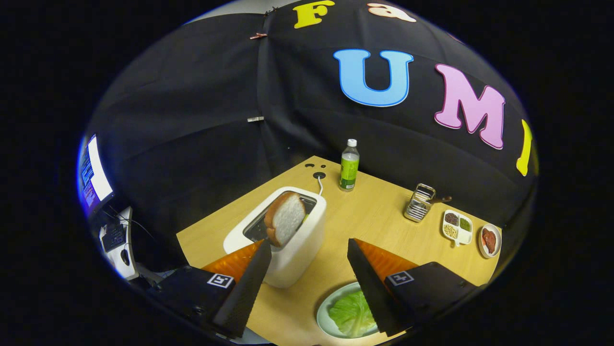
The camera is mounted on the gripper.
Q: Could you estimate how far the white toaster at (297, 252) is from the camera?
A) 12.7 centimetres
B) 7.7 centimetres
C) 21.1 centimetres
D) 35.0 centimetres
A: C
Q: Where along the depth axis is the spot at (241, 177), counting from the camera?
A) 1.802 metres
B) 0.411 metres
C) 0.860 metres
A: C
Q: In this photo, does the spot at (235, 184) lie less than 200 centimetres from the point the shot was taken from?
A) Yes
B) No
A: A
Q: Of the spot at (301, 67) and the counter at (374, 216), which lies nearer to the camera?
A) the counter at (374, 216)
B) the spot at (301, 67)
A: A
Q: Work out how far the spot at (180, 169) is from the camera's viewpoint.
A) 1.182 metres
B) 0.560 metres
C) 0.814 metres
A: B
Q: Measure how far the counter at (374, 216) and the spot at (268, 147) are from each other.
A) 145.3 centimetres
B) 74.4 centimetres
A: B
